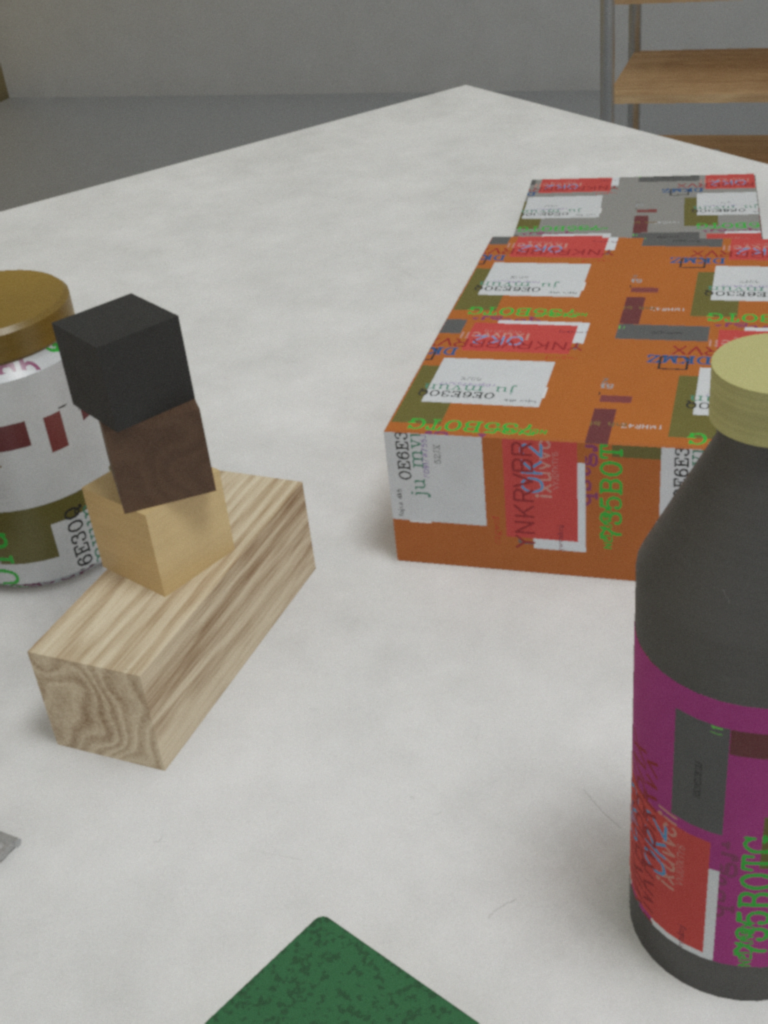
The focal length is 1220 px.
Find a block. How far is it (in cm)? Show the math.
Location: (159, 535)
Edge pixels: (97, 541), (227, 516)
Span in pixels = √((227 − 97)² + (541 − 516)²) = 132 px
Real span ≈ 5.0 cm
Depth = focal length × real span ÷ span in pixels = 1220 × 5.0 ÷ 132 = 46.2 cm
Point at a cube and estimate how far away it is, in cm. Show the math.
Location: (160, 459)
Edge pixels: (111, 467), (206, 444)
Span in pixels = √((206 − 111)² + (467 − 444)²) = 98 px
Real span ≈ 3.4 cm
Depth = focal length × real span ÷ span in pixels = 1220 × 3.4 ÷ 98 = 42.3 cm
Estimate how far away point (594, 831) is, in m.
0.396
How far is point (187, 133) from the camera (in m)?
3.418
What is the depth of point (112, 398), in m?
0.408
